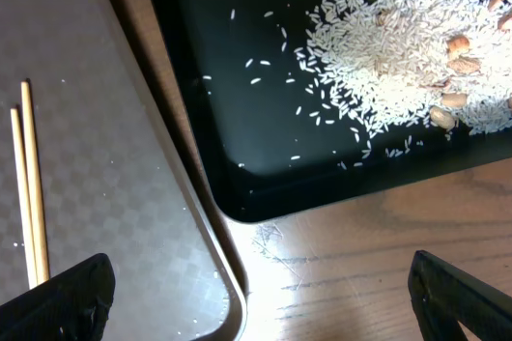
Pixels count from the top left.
range to the black tray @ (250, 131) from gripper tips - 153 mm.
